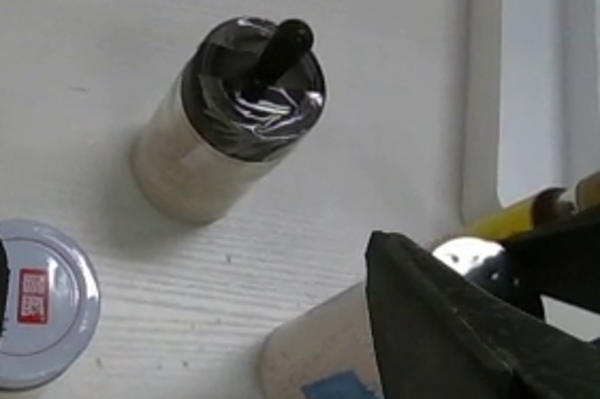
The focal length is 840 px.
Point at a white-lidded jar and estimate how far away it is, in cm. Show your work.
Location: (52, 314)
Opposite edges: (40, 223), (46, 385)
Size in pixels = sqrt((46 - 40)^2 + (385 - 223)^2) = 162 px
Actual size ≈ 6.0 cm
Depth = focal length * actual size / size in pixels = 840 * 6.0 / 162 = 31.1 cm
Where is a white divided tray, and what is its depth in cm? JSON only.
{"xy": [592, 28], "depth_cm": 59.4}
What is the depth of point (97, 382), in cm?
39.8
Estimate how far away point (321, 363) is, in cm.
37.6
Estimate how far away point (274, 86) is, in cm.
36.2
